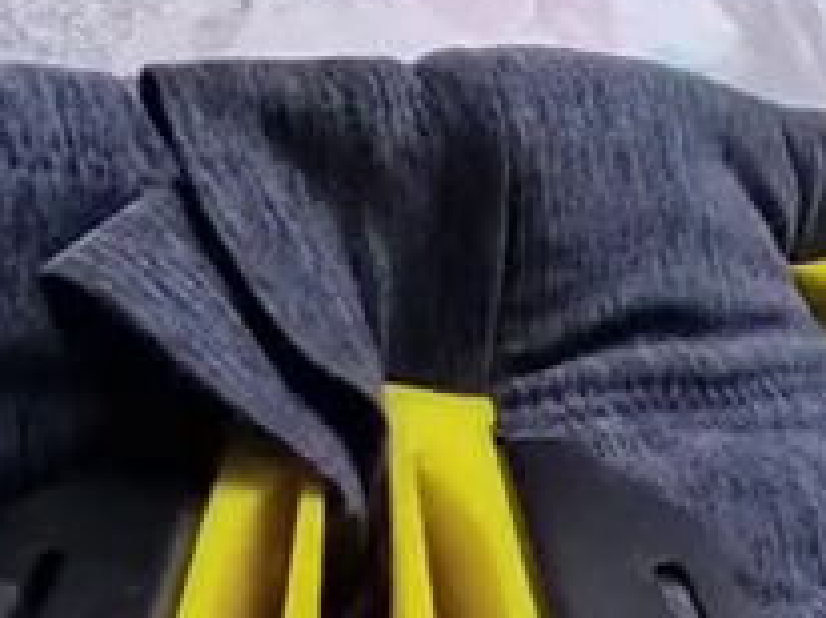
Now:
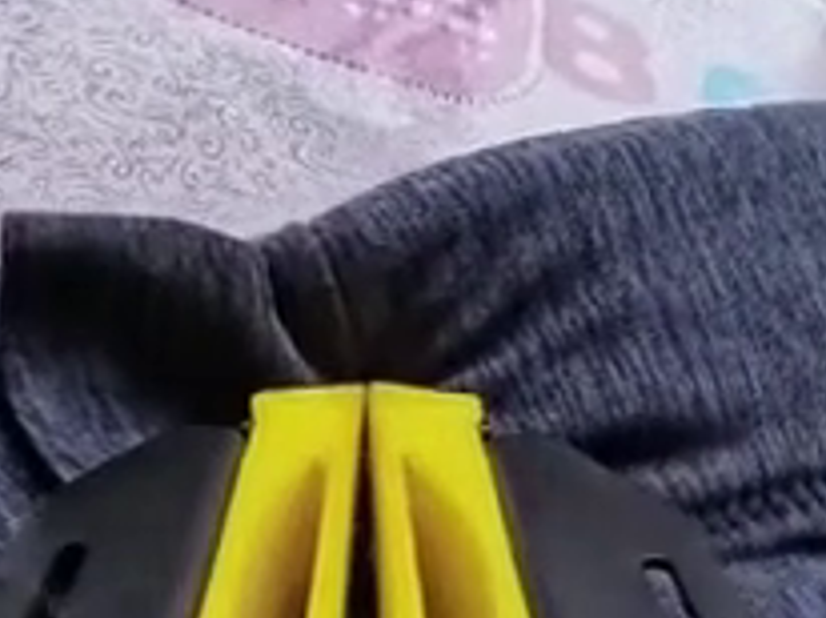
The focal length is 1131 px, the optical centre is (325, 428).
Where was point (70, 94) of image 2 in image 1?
out of view
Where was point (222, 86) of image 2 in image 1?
out of view
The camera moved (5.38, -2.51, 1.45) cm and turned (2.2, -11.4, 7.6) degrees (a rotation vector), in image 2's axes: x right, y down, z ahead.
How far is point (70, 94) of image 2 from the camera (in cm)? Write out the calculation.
Match in image 1: out of view, so can't triangulate
Estimated depth ≈ 24.5 cm
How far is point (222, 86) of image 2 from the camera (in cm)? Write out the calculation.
Match in image 1: out of view, so can't triangulate
Estimated depth ≈ 26.4 cm
